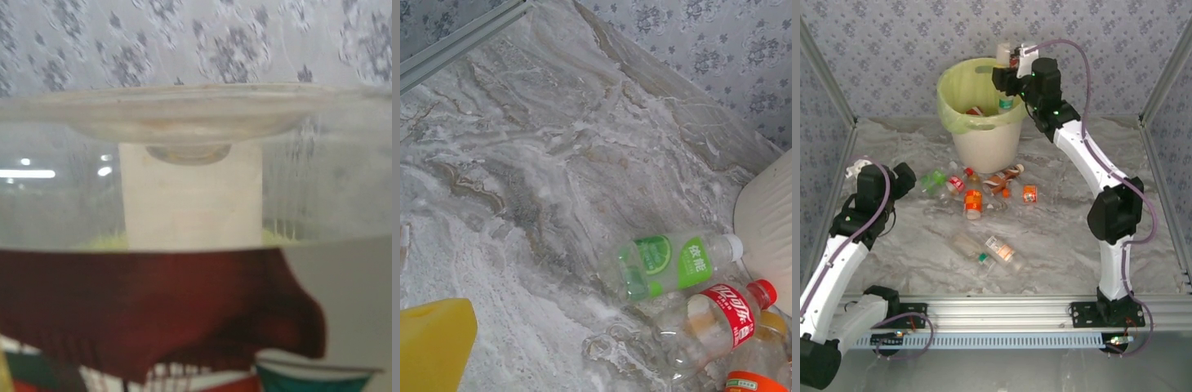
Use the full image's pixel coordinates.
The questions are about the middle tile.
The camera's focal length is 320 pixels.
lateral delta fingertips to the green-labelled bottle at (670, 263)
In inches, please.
Right 1.4in
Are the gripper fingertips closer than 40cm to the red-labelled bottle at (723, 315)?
Yes
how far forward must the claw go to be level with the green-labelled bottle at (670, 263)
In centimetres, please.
17.8cm
